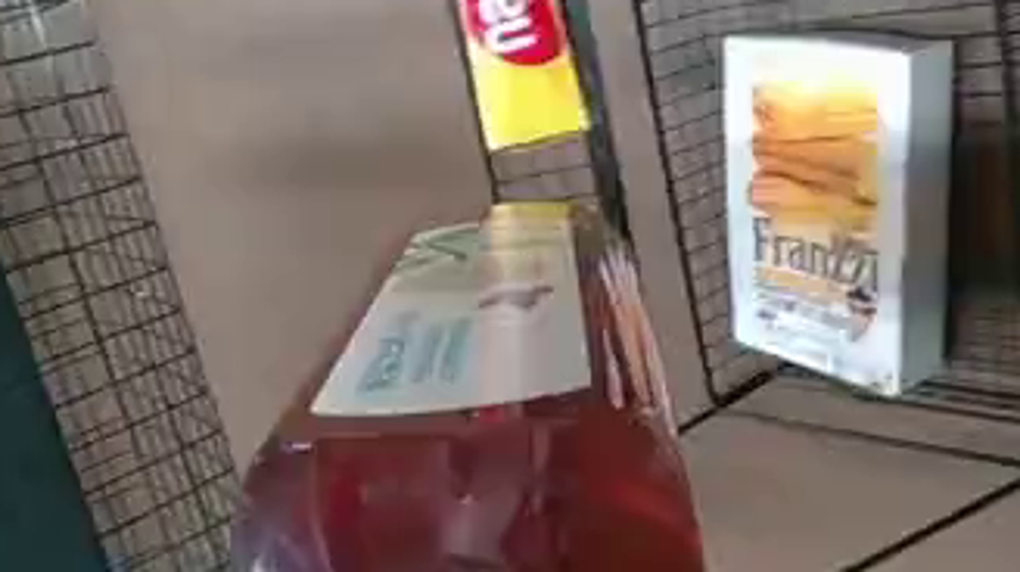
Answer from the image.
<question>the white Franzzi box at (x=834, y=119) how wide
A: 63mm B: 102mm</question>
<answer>B</answer>
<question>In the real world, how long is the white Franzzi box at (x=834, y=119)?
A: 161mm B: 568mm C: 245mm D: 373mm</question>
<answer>A</answer>
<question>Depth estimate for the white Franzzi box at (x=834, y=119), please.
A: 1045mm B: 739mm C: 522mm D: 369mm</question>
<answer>C</answer>
